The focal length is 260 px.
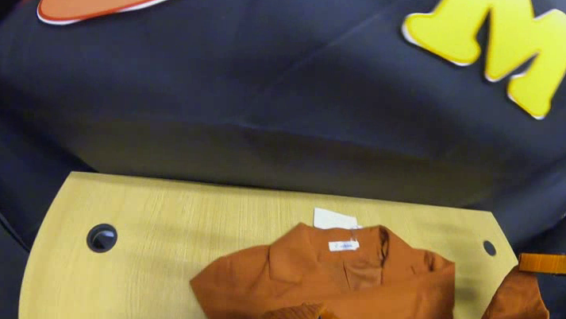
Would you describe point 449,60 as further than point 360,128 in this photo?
No

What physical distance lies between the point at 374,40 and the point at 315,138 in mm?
186

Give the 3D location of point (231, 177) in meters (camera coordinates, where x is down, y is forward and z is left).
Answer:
(0.035, 0.479, 0.099)

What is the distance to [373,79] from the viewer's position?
11.43 inches

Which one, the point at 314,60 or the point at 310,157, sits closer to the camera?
the point at 314,60

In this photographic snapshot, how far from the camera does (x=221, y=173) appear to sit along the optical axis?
46.9cm

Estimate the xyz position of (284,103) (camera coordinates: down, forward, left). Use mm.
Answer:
(-86, 337, -1)

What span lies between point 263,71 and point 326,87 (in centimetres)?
8.2

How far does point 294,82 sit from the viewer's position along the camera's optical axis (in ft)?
1.021

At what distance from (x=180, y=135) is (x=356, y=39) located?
300mm

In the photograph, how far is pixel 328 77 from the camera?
0.982 feet

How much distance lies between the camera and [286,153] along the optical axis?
1.360 ft

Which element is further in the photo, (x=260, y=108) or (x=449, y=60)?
(x=260, y=108)

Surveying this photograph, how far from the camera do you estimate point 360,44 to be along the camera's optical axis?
0.257 m

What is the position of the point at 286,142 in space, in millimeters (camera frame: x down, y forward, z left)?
(-30, 394, -6)

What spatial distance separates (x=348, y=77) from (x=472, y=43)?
0.174m

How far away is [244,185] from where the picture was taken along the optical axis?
1.655 feet

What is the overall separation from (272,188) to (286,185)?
30 mm

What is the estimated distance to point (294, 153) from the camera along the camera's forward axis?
414 millimetres

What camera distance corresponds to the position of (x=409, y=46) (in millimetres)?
246

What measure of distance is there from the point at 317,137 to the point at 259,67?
145 mm
